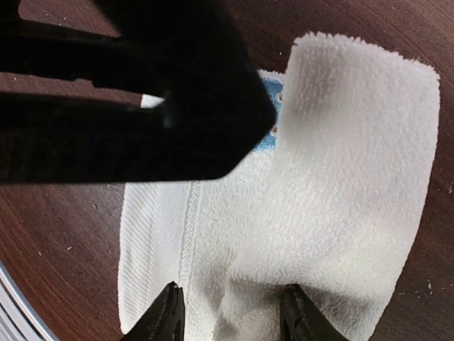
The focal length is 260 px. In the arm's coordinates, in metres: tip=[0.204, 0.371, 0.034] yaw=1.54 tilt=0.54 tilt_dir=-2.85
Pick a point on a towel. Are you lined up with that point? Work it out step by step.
Towel: pixel (317, 211)
Spot straight below the gripper: (232, 294)
Error right in the image: about 0.032 m
Error up in the image: about 0.034 m
Image right, in the arm's axes = (cos(yaw), sin(yaw)) = (cos(1.54), sin(1.54)) = (0.031, 1.000)
Image up, in the arm's axes = (-sin(yaw), cos(yaw)) = (-1.000, 0.031)
Move = error right * image right + error up * image up = 0.032 * (0.031, 1.000) + 0.034 * (-1.000, 0.031) = (-0.033, 0.033) m
Target = tip + move = (0.204, 0.371) + (-0.033, 0.033) = (0.171, 0.404) m
Length of the move = sqrt((-0.033)^2 + 0.033^2) = 0.047 m
Lined up (within 0.02 m)? 0.047 >= 0.02, so no
